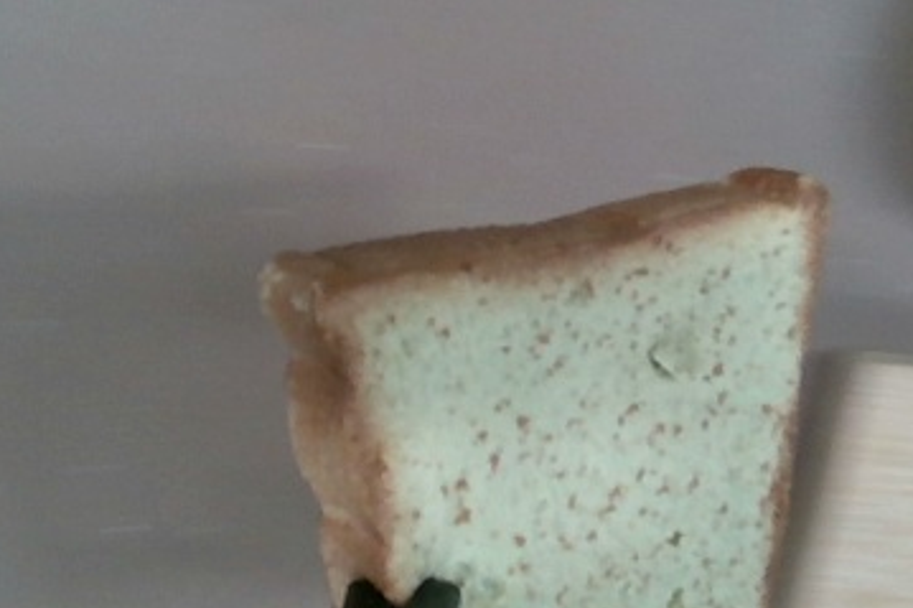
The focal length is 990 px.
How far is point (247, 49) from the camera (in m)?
0.302
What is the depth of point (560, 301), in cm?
14.9
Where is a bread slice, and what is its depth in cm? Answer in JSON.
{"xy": [542, 410], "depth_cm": 15.0}
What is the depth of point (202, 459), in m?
0.329
